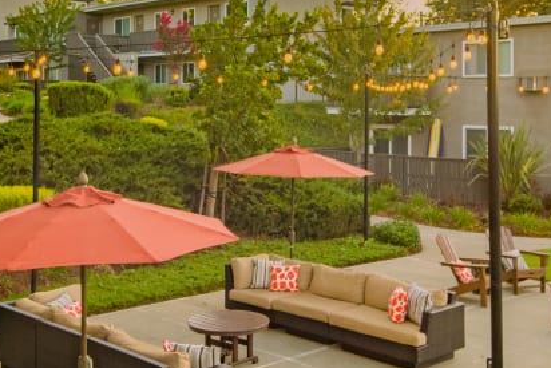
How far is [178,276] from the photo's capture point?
14.5 meters

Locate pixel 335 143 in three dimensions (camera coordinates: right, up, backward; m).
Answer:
(2.29, 1.61, -28.89)

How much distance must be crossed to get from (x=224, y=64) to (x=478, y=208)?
33.1 feet

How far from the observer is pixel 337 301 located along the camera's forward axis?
1115 cm

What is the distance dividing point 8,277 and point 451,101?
62.3 feet

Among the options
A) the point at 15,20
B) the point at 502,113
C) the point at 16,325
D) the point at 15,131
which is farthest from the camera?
the point at 15,20

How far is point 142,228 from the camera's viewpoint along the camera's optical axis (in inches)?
234

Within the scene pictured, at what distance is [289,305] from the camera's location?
36.1ft

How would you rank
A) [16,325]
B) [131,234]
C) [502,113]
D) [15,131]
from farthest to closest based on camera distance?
1. [502,113]
2. [15,131]
3. [16,325]
4. [131,234]

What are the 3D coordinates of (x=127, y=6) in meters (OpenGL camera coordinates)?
(-8.97, 10.78, -43.53)

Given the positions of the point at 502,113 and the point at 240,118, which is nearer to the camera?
the point at 240,118

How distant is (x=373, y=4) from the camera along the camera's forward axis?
27236 mm

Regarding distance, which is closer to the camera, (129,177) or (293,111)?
(129,177)

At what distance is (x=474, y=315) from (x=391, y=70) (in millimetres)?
15749

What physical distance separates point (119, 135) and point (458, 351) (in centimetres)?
1075

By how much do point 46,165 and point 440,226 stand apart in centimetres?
1115

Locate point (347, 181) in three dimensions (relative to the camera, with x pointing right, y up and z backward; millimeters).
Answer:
(2084, 120, -22002)

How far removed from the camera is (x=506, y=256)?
1449 centimetres

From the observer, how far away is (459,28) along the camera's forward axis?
88.7 ft

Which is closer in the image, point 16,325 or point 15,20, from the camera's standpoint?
point 16,325

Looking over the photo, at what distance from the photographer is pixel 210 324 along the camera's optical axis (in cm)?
952

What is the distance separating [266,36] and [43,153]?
5944mm

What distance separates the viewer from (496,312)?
5.81 m
